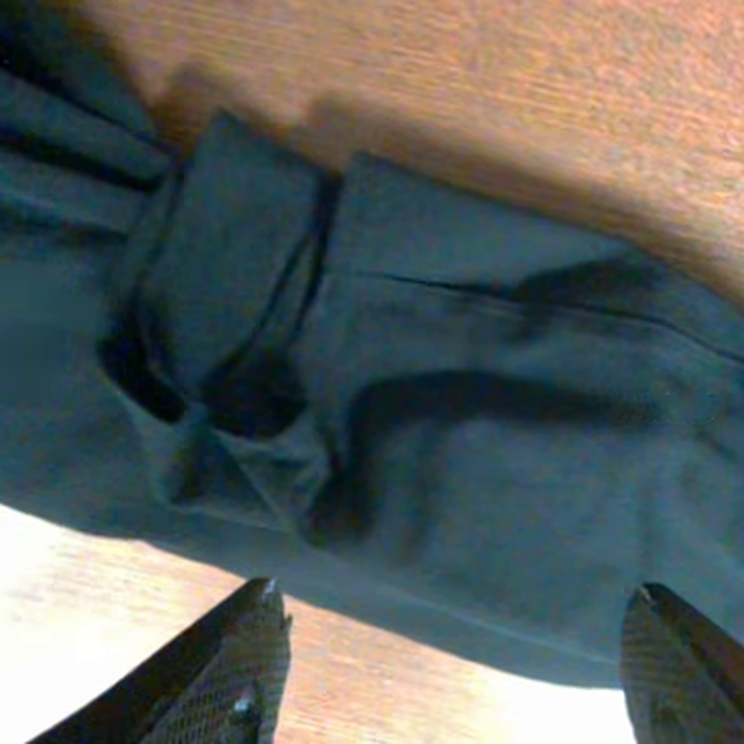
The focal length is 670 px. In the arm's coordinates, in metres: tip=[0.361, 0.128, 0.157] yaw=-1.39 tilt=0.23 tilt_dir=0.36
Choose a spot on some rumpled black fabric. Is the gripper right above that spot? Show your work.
Rumpled black fabric: pixel (420, 393)
Going straight down, the gripper lands at: (470, 393)
Gap right in the image: about -0.017 m
Gap up in the image: about -0.001 m
Image right, in the arm's axes = (cos(yaw), sin(yaw)) = (cos(-1.39), sin(-1.39)) = (0.180, -0.984)
Image up, in the arm's axes = (-sin(yaw), cos(yaw)) = (0.984, 0.180)
Move = gap right * image right + gap up * image up = -0.017 * (0.180, -0.984) + (-0.001) * (0.984, 0.180) = (-0.004, 0.017) m
New position = tip + move = (0.361, 0.128) + (-0.004, 0.017) = (0.357, 0.145) m
Length of the move = sqrt((-0.004)^2 + 0.017^2) = 0.017 m
Lined up (within 0.02 m)? 0.017 < 0.02, so yes
